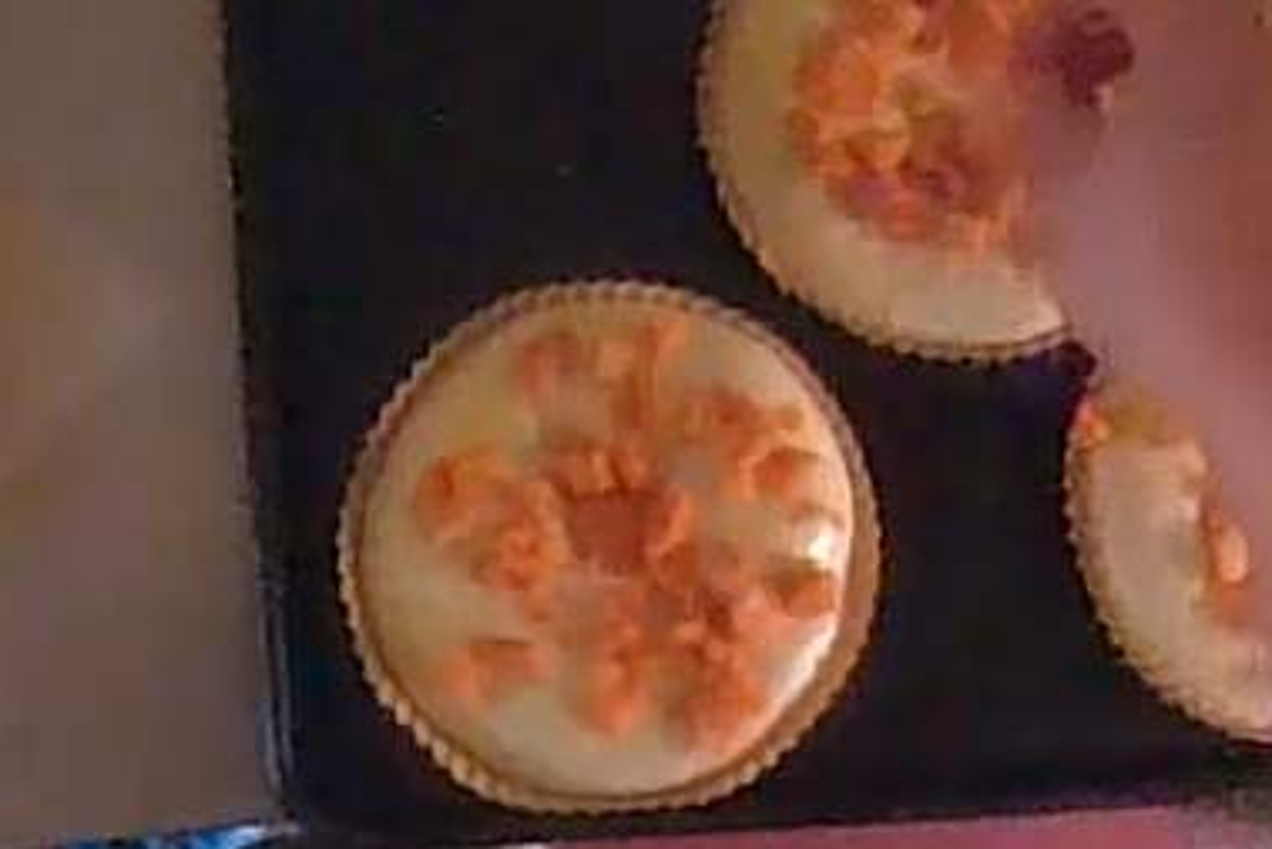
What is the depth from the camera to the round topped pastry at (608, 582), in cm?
56.0
